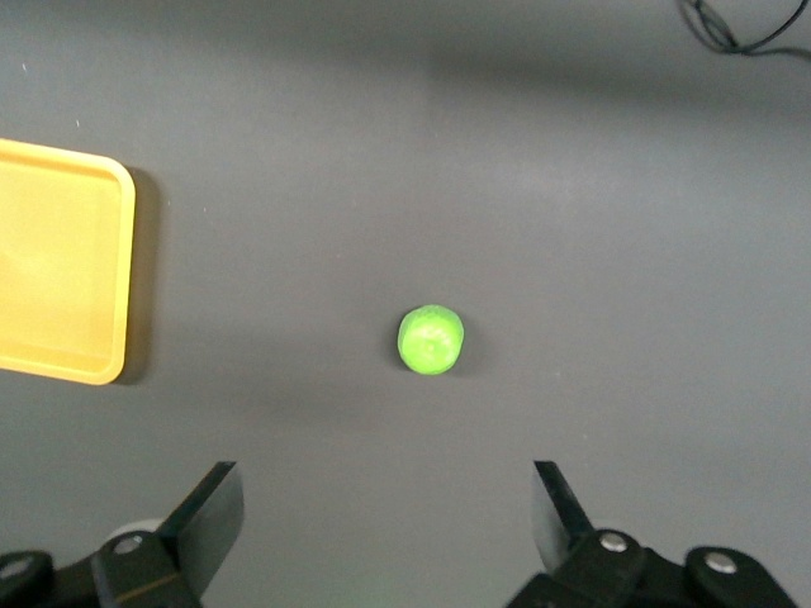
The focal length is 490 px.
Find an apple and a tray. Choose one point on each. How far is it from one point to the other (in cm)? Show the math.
Apple: pixel (431, 341), depth: about 50.6 cm
Tray: pixel (52, 272), depth: about 58.5 cm
Offset across the image: about 45.9 cm
Depth offset = 58.5 - 50.6 = 7.9 cm
Straight-line distance = sqrt(offset across the image^2 + depth offset^2) = sqrt(45.9^2 + 7.9^2) = 46.6 cm
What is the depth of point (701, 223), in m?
0.55
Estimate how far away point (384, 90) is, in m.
0.54
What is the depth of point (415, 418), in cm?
60.0
